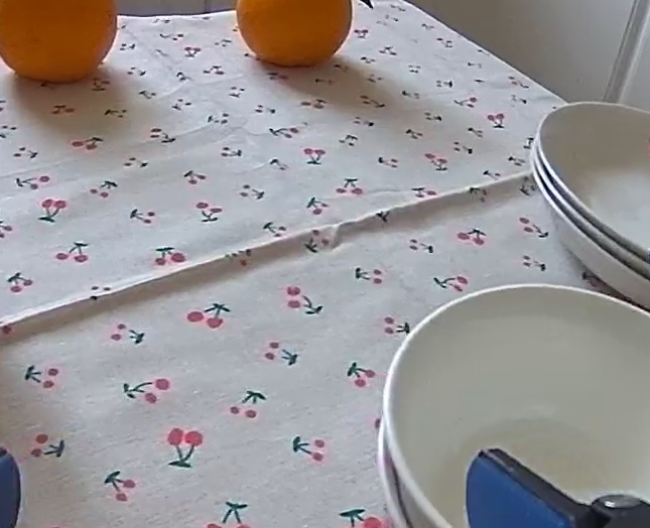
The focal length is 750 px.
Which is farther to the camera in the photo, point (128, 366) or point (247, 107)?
point (247, 107)

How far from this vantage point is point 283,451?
0.261 meters

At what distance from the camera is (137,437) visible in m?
0.254

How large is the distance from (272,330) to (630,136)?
0.279 metres

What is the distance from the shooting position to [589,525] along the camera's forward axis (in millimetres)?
106

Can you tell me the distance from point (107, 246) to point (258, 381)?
102 millimetres

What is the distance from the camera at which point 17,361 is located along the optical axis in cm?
27.0

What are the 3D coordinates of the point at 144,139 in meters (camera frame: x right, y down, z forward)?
(-0.100, -0.070, 0.410)

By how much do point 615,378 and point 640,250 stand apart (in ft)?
0.343

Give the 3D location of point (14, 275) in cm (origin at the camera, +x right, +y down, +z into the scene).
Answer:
(-13.4, 0.5, 30.6)

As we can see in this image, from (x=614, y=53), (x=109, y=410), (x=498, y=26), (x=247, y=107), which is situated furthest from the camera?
(x=498, y=26)

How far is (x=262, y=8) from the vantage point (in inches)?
19.10

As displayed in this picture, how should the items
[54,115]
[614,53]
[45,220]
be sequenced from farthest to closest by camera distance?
[614,53] > [54,115] > [45,220]

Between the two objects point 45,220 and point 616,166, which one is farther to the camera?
point 616,166

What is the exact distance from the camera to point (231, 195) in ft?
1.250

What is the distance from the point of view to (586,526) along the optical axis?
106mm

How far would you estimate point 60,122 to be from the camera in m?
0.415

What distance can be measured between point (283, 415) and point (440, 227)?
6.19 inches

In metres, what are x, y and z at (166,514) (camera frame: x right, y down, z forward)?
(-0.051, 0.082, 0.232)

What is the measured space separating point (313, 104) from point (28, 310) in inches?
9.95

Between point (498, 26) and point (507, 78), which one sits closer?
point (507, 78)

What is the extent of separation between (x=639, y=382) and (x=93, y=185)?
0.272 m

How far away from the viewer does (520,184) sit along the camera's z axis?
0.438 meters
